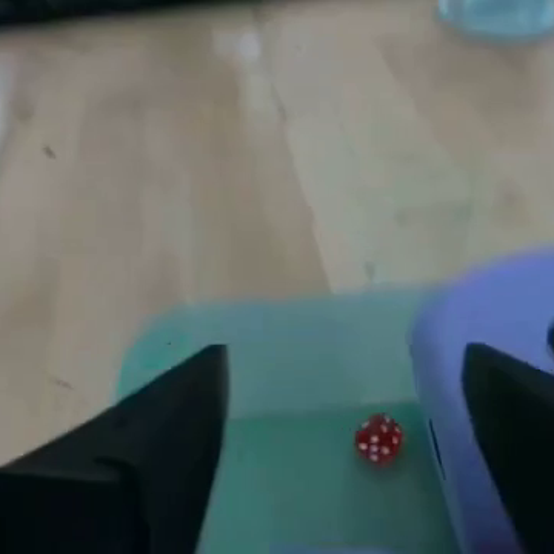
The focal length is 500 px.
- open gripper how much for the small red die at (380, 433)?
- ~1.8 centimeters
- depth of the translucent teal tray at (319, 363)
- ~21.6 centimeters
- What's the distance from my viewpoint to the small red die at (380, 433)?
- ~19.3 centimeters
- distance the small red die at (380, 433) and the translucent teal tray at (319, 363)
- ~4.0 centimeters
